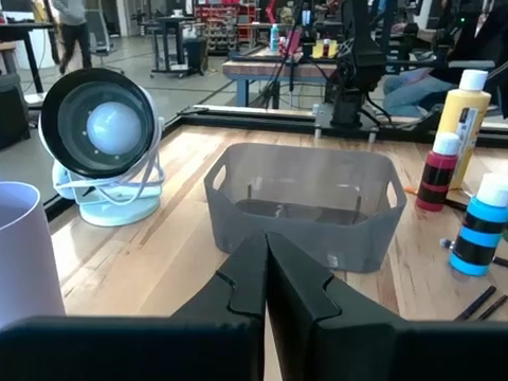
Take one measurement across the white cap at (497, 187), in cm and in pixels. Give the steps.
Real size ~ 2.9 cm
Edge pixels: (491, 206), (502, 175)
Size in the image = sqrt((502 - 491)**2 + (206 - 175)**2) = 33 px
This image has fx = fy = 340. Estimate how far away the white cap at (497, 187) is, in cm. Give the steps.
Depth = focal length * real size / size in the image = 340 * 2.9 / 33 = 29.9 cm
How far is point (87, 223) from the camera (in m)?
0.43
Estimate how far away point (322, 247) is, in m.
0.34
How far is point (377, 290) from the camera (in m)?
0.32
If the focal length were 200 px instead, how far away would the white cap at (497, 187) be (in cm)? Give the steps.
Depth = focal length * real size / size in the image = 200 * 2.9 / 33 = 17.6 cm
